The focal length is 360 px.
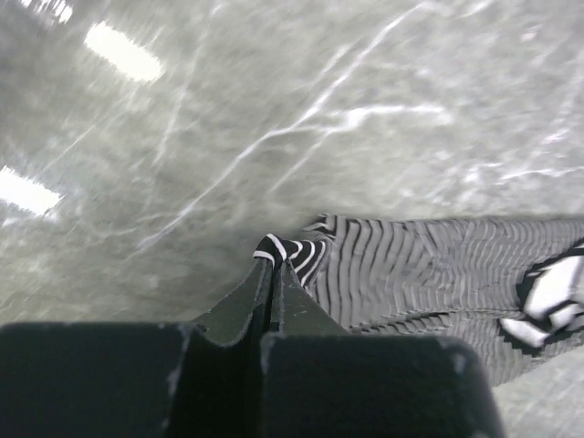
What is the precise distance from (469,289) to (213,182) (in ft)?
0.898

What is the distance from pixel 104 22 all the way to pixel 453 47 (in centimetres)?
24.0

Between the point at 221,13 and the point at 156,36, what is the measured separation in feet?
0.125

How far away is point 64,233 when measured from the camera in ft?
0.619

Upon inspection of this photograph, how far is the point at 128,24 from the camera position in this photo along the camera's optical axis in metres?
0.178

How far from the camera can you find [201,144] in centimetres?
20.8

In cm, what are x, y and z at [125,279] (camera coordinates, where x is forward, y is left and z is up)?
(20.8, 9.7, -3.4)

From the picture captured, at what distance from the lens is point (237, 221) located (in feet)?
0.753

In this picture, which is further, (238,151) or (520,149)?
(520,149)

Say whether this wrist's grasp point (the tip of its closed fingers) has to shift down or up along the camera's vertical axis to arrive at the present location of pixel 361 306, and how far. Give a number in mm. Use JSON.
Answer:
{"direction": "down", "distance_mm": 52}

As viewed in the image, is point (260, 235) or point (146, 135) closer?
point (146, 135)

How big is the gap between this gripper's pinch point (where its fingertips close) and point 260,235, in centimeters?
9.1

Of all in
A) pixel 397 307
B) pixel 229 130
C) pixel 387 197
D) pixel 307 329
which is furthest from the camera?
pixel 397 307

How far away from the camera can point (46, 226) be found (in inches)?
7.26

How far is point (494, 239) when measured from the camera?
343 millimetres

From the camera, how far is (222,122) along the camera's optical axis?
0.689 feet

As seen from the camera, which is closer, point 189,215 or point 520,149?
point 189,215

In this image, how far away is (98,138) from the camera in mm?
185

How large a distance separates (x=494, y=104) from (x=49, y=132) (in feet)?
1.071

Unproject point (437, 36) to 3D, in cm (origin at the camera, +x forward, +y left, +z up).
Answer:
(26.2, -10.9, 13.6)

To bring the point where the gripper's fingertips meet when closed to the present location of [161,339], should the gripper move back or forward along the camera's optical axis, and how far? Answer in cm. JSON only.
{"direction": "back", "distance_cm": 11.6}

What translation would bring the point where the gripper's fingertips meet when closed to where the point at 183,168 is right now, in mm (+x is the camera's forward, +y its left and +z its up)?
(58, 56, 48)

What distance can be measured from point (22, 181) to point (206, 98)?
103 millimetres

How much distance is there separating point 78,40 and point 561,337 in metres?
0.541

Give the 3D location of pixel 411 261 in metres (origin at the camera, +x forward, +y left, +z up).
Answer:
(0.301, -0.102, -0.034)

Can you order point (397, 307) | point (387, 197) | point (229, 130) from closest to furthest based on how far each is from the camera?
point (229, 130), point (387, 197), point (397, 307)

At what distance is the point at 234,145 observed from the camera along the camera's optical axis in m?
0.217
